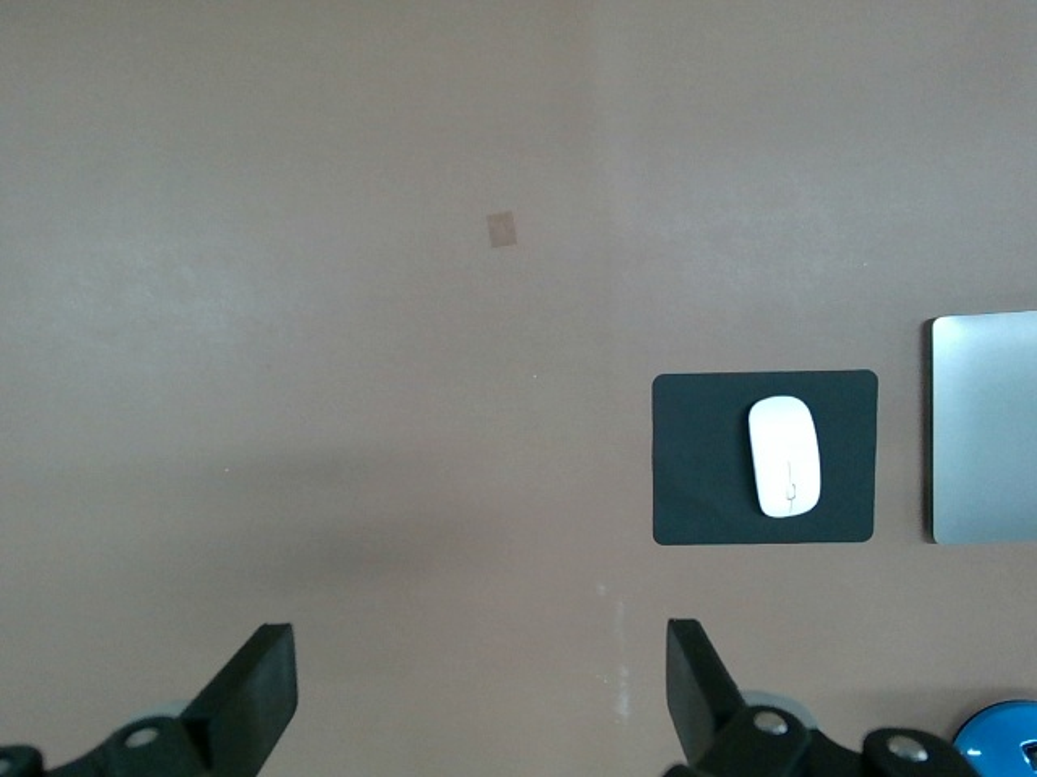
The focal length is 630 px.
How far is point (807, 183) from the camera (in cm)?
55.4
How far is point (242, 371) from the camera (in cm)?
58.8
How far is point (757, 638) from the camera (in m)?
0.60
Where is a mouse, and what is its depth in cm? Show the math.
Location: (783, 436)
Edges: (778, 395), (793, 516)
Span in pixels = √((793 − 778)² + (516 − 395)²) = 122 px
True span ≈ 11.0 cm
Depth = focal length × true span ÷ span in pixels = 630 × 11.0 ÷ 122 = 56.8 cm
